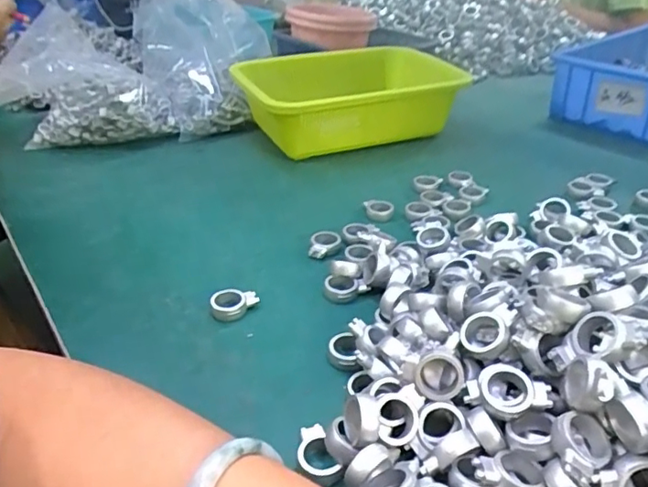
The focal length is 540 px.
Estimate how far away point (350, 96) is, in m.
0.65
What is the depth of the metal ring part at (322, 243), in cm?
46.0
